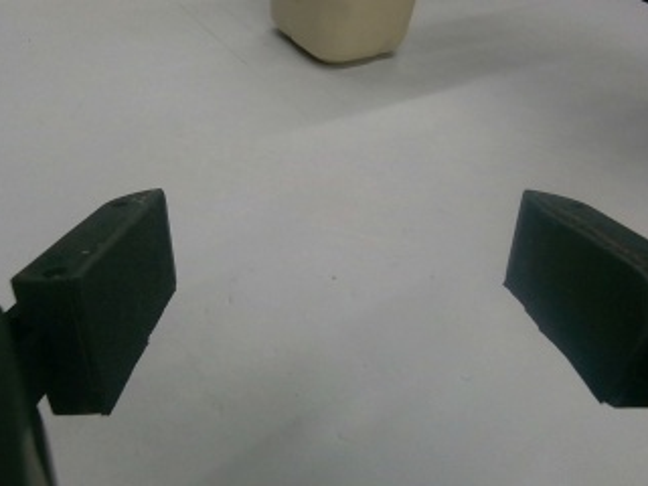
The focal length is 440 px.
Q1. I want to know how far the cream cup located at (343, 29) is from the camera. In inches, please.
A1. Around 10.9 in.

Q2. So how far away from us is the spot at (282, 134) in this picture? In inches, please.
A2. 9.5 in from the camera.

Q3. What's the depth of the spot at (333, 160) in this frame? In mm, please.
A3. The spot at (333, 160) sits about 232 mm away.

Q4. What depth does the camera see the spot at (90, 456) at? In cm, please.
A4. 12.4 cm.

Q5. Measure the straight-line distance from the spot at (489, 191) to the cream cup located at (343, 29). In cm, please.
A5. They're about 13.8 cm apart.

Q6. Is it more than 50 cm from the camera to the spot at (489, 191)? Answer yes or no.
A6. no

